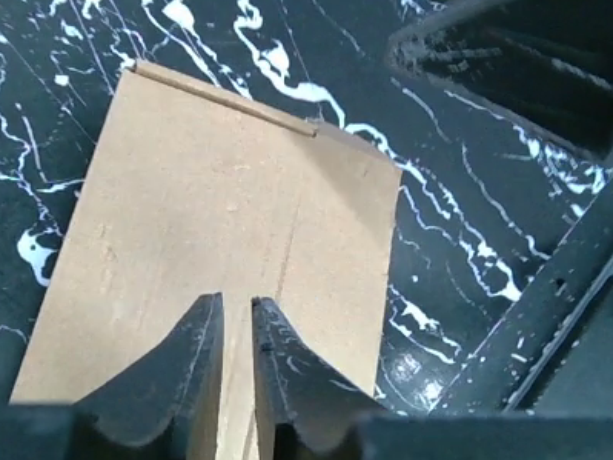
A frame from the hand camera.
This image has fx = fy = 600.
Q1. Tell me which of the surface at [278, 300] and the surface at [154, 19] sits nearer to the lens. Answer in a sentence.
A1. In this photo, of the surface at [278, 300] and the surface at [154, 19], the one closer to the camera is the surface at [278, 300].

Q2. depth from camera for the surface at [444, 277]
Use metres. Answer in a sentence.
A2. The z-distance from the camera to the surface at [444, 277] is 0.354 m.

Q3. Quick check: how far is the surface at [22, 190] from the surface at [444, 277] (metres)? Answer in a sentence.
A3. The distance of the surface at [22, 190] from the surface at [444, 277] is about 0.233 m.

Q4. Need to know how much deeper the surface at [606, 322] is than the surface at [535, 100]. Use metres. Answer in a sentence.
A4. The distance from the camera to the surface at [606, 322] exceeds that to the surface at [535, 100] by 0.185 m.

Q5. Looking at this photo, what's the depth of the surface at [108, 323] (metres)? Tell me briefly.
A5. The surface at [108, 323] sits 0.221 m from the camera.

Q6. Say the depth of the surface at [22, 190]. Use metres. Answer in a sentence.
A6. The z-distance from the camera to the surface at [22, 190] is 0.273 m.

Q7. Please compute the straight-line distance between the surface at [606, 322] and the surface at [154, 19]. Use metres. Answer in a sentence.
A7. In the real scene, the surface at [606, 322] and the surface at [154, 19] are separated by 0.327 m, point to point.

